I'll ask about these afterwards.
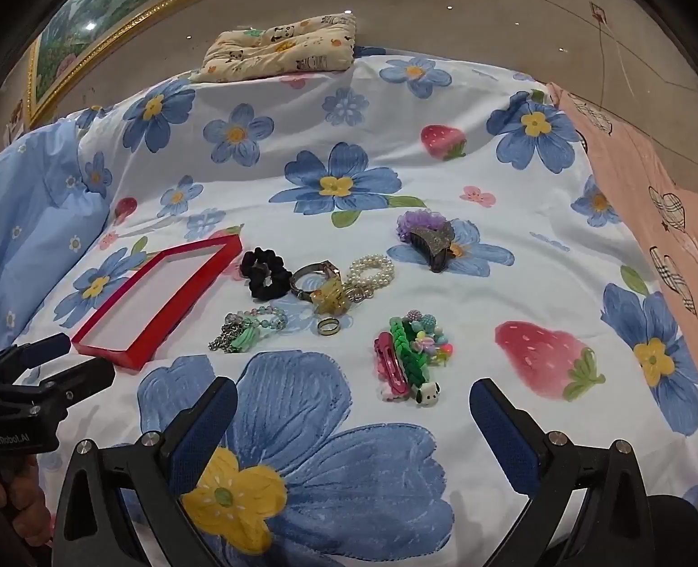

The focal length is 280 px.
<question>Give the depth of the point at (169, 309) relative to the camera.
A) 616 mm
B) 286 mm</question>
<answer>B</answer>
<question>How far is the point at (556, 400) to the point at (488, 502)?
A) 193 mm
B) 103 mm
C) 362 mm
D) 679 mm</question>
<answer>B</answer>
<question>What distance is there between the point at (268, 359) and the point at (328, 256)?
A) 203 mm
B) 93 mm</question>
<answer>A</answer>
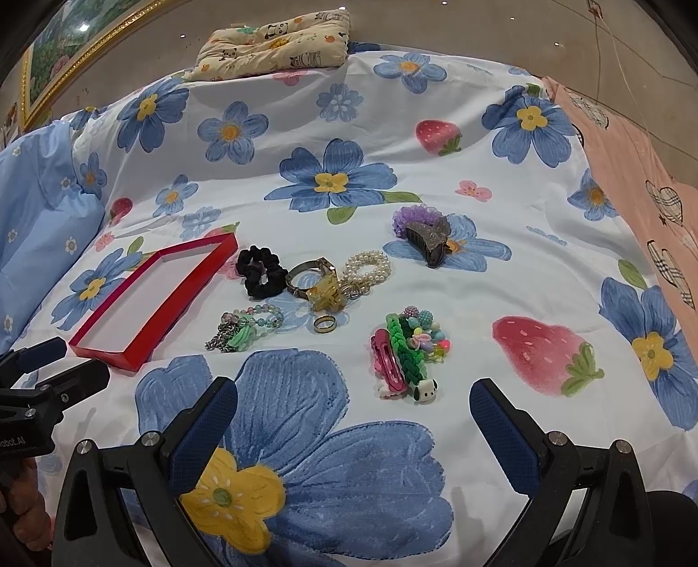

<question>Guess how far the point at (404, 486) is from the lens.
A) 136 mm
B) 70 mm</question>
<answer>A</answer>
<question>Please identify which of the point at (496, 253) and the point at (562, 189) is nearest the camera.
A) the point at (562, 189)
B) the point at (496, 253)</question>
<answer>B</answer>
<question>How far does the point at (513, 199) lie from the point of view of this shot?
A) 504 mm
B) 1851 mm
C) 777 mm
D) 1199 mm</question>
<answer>A</answer>
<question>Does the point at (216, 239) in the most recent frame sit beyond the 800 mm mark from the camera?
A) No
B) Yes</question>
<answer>A</answer>
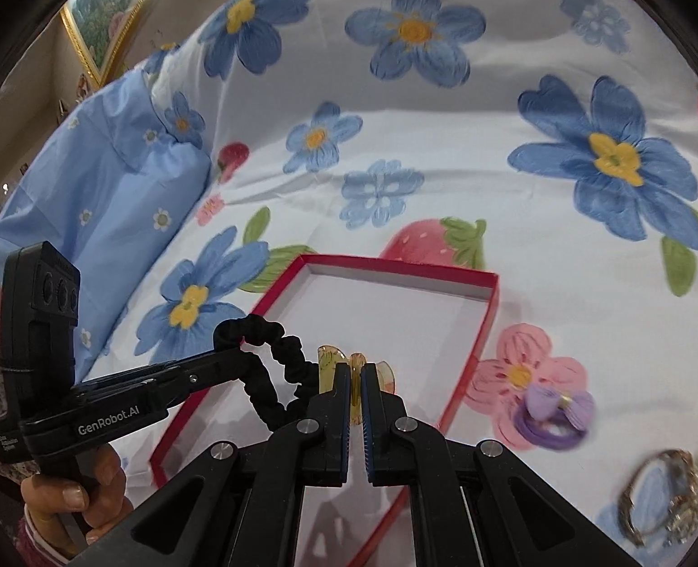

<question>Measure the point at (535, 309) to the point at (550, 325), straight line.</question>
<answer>17 mm.</answer>
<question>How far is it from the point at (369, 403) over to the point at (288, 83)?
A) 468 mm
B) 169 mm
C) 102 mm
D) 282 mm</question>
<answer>A</answer>
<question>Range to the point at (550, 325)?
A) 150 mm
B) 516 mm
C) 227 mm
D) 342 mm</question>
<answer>A</answer>
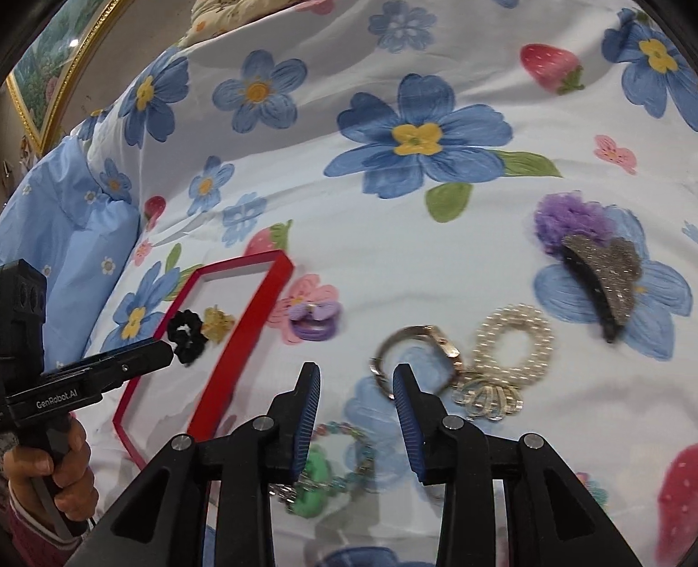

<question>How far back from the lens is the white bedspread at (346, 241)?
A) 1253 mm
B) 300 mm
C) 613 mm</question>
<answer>B</answer>
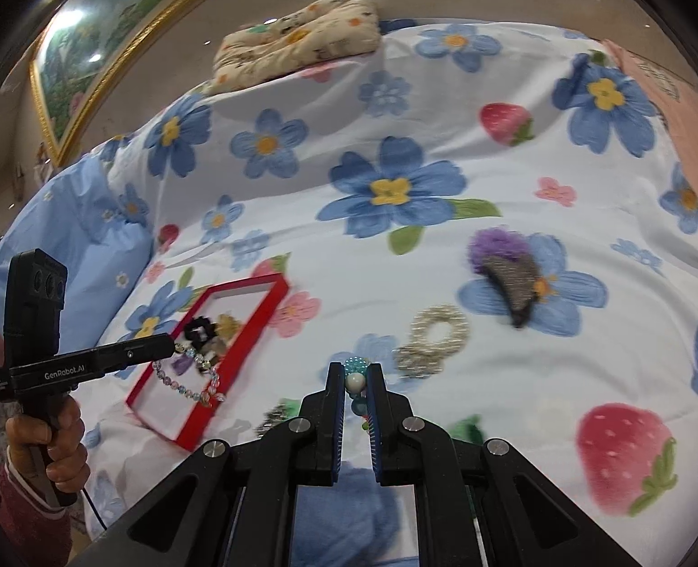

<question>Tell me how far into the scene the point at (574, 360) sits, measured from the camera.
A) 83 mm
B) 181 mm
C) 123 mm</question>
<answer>B</answer>
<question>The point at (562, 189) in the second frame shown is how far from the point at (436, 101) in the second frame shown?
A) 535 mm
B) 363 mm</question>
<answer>B</answer>
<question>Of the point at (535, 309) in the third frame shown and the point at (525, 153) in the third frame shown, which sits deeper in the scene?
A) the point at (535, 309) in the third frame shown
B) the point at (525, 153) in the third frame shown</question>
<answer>B</answer>
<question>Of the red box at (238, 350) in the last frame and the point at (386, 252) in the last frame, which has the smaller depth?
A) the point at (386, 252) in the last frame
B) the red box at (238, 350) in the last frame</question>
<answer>B</answer>
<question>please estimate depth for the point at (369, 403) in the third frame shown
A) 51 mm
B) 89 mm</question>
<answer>B</answer>
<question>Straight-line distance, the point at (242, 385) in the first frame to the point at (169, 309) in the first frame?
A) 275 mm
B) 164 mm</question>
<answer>B</answer>
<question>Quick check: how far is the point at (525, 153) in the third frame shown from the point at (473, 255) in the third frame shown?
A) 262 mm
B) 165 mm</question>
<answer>B</answer>
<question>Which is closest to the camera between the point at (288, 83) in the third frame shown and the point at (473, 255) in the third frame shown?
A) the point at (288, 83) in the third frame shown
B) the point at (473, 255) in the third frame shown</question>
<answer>B</answer>
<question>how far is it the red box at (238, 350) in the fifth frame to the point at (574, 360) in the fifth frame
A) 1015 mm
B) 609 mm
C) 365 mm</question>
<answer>C</answer>
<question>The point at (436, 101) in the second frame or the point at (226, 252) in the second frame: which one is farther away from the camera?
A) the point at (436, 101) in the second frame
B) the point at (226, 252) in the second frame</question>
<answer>A</answer>
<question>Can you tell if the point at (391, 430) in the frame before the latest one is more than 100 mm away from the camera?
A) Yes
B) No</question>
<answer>A</answer>
